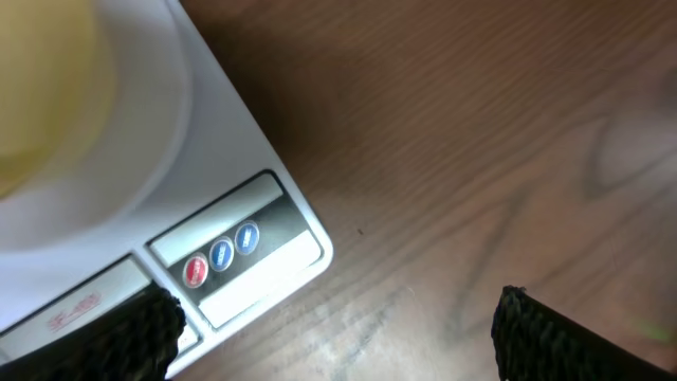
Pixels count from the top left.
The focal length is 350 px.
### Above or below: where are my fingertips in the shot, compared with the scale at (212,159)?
Below.

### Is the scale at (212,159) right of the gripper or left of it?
Left.

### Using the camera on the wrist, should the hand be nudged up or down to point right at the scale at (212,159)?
Up.

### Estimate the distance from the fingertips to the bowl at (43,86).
0.136 m.

